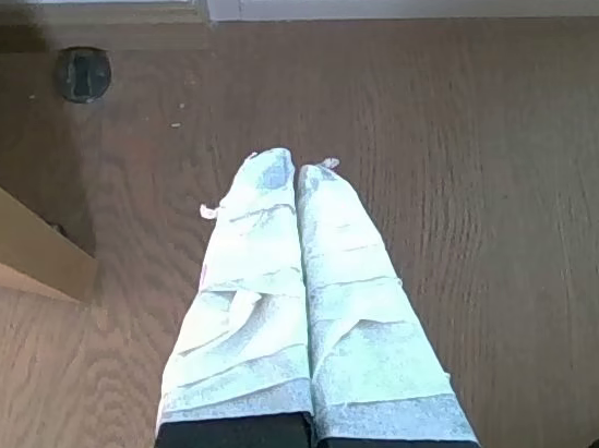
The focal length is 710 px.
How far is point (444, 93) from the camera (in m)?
0.74
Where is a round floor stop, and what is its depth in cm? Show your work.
Pixel: (81, 75)
Edge pixels: (82, 47), (82, 104)
Size in the image = 104 − 47 = 57 px
True size ≈ 6.2 cm
Depth = focal length × true size / size in the image = 710 × 6.2 / 57 = 77.2 cm
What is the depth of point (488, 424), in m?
0.66
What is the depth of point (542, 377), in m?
0.67
